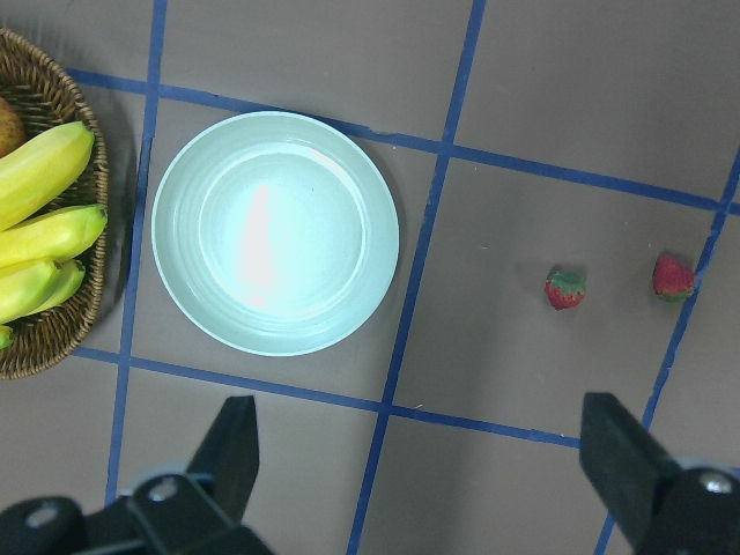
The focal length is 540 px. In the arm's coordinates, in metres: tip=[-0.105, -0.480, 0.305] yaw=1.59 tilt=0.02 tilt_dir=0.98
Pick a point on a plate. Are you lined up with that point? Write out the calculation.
Plate: pixel (275, 220)
Going straight down, the gripper lands at: (394, 246)
Error right in the picture ≈ -0.097 m
Error up in the picture ≈ 0.021 m
Picture right, in the arm's axes = (cos(yaw), sin(yaw)) = (cos(1.59), sin(1.59)) = (-0.019, 1.000)
Picture up, in the arm's axes = (-sin(yaw), cos(yaw)) = (-1.000, -0.019)
Move = error right × picture right + error up × picture up = -0.097 × (-0.019, 1.000) + 0.021 × (-1.000, -0.019) = (-0.019, -0.097) m
Target = tip + move = (-0.105, -0.480) + (-0.019, -0.097) = (-0.124, -0.577) m
Length of the move = √((-0.019)² + (-0.097)²) = 0.099 m
Lined up (within 0.02 m)? 0.099 ≥ 0.02, so no
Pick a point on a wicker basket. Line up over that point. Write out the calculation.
Wicker basket: pixel (37, 87)
Going straight down, the gripper lands at: (394, 246)
Error right in the picture ≈ -0.274 m
Error up in the picture ≈ 0.128 m
Picture right, in the arm's axes = (cos(yaw), sin(yaw)) = (cos(1.59), sin(1.59)) = (-0.019, 1.000)
Picture up, in the arm's axes = (-sin(yaw), cos(yaw)) = (-1.000, -0.019)
Move = error right × picture right + error up × picture up = -0.274 × (-0.019, 1.000) + 0.128 × (-1.000, -0.019) = (-0.123, -0.276) m
Target = tip + move = (-0.105, -0.480) + (-0.123, -0.276) = (-0.228, -0.756) m
Length of the move = √((-0.123)² + (-0.276)²) = 0.302 m
Lined up before moving (within 0.02 m)? 0.302 ≥ 0.02, so no
